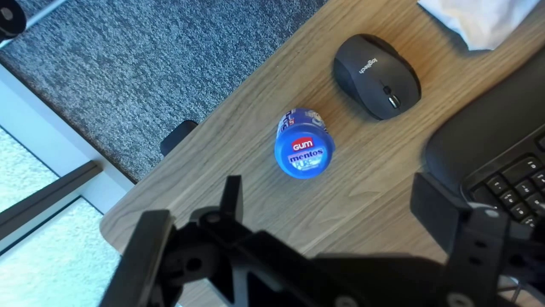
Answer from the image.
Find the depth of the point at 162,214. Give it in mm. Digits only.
113
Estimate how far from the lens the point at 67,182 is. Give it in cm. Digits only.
104.5
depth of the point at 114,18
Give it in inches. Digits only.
42.0
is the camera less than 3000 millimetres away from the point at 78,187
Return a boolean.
True
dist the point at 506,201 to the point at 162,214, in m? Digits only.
0.387
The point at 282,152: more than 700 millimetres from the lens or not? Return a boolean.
False
